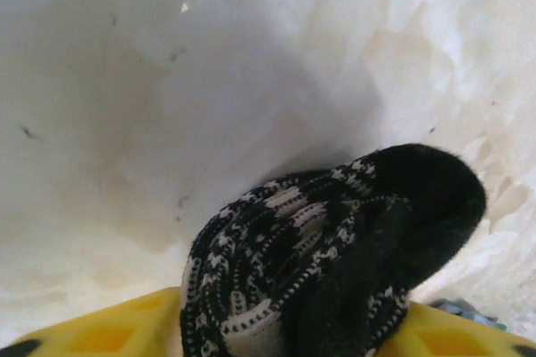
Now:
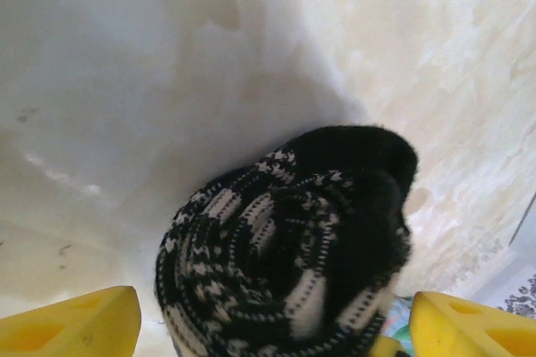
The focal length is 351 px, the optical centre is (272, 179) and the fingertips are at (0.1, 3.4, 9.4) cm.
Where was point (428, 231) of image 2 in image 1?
[522, 239]
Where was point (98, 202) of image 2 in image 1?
[217, 156]
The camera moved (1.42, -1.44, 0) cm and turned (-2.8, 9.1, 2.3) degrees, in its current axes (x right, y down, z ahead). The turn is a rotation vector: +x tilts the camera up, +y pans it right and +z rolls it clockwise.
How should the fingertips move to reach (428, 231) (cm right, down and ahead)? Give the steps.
In image 1: (522, 239)
Lens distortion: small
With the camera's turn undone = (522, 239) rotated by (2.8, -9.1, -2.3) degrees = (446, 209)
Shift in y = 209 - 231 = -22 px
Pixels from centre = 209 - 179 = 30 px
Depth = (focal length * move down - pixels from centre * move ahead) / shift = (351 * (-1.44) - 30 * 0) / (-22) = (-505.44 - 0) / (-22) = -505.44 / (-22) = 23.0 cm
Right of the camera = (x - centre x) * depth / focal length = (428 - 272) * 23.0 / 351 = 10.2 cm
Down from the camera = (y - centre y) * depth / focal length = (231 - 179) * 23.0 / 351 = 3.4 cm
Offset = (right, down, depth) - fingertips = (10.2, 3.4, 23.0) - (0.1, 3.4, 9.4) = (10.1, 0.0, 13.6) cm
Between the fingers? no
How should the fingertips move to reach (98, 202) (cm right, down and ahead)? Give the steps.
In image 1: (217, 156)
Lens distortion: small
With the camera's turn undone = (217, 156) rotated by (2.8, -9.1, -2.3) degrees = (156, 141)
Shift in y = 141 - 202 = -61 px
Pixels from centre = 141 - 179 = -38 px
Depth = (focal length * move down - pixels from centre * move ahead) / shift = (351 * (-1.44) - (-38) * 0) / (-61) = (-505.44 - 0) / (-61) = -505.44 / (-61) = 8.3 cm
Right of the camera = (x - centre x) * depth / focal length = (98 - 272) * 8.3 / 351 = -4.1 cm
Down from the camera = (y - centre y) * depth / focal length = (202 - 179) * 8.3 / 351 = 0.5 cm
Offset = (right, down, depth) - fingertips = (-4.1, 0.5, 8.3) - (0.1, 3.4, 9.4) = (-4.2, -2.9, -1.1) cm
Between the fingers? no
